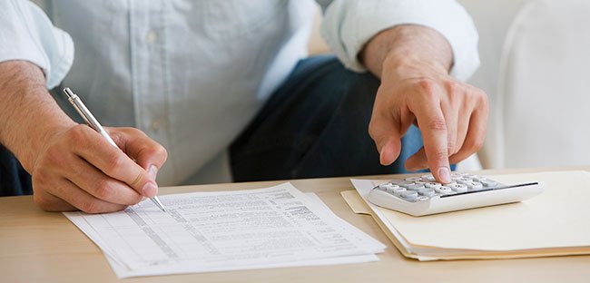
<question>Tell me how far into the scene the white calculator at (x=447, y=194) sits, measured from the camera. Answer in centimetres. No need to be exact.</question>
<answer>103 centimetres</answer>
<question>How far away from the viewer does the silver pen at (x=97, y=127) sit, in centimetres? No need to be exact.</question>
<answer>107 centimetres</answer>
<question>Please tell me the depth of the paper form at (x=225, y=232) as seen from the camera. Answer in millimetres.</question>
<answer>995 millimetres</answer>
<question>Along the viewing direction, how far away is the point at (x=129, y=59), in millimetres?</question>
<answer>1551 millimetres</answer>
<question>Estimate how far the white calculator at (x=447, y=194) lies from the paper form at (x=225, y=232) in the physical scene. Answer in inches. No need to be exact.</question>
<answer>8 inches</answer>
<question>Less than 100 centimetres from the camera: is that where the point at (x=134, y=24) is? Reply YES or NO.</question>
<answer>NO</answer>
